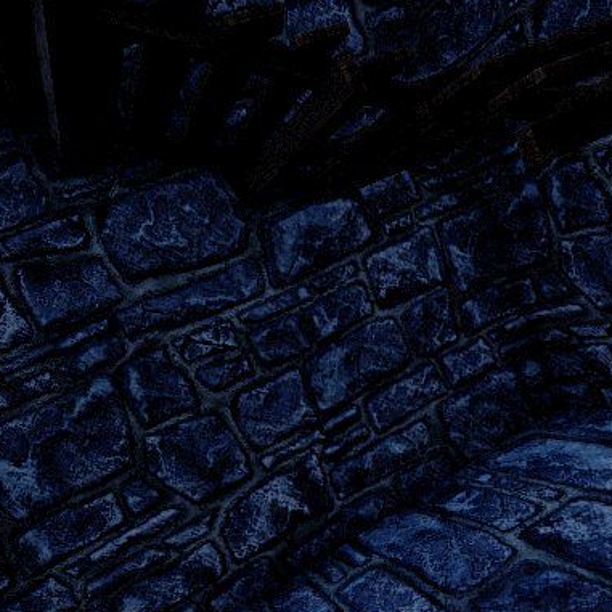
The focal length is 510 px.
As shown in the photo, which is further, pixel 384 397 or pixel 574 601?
pixel 384 397

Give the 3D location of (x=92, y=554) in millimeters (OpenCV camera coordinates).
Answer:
(-1749, 2038, 3847)

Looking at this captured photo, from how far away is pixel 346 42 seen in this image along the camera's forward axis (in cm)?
537

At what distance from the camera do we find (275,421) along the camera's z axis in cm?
461

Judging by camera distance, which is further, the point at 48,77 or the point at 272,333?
the point at 272,333

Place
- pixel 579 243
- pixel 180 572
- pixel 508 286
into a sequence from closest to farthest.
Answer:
pixel 180 572, pixel 579 243, pixel 508 286

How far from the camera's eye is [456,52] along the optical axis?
5453 mm

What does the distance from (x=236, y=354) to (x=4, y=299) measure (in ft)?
6.32

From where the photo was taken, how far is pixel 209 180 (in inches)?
183

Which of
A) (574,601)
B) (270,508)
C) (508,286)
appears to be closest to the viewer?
(574,601)

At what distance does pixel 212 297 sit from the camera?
452cm

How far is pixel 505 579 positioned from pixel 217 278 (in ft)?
10.6

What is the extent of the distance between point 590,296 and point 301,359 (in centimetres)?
281

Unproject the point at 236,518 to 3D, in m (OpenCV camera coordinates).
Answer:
(-0.62, 1.91, 4.36)

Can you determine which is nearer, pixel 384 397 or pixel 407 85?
pixel 407 85

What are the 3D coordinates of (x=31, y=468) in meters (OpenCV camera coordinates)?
(-2.18, 1.28, 3.76)

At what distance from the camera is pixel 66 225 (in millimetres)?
4114

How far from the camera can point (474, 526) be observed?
169 inches

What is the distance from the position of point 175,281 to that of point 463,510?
3.28 m

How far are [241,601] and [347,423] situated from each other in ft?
6.22

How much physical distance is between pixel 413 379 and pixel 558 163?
2.32 m

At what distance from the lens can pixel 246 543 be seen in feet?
14.3

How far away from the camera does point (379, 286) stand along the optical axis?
5214 millimetres
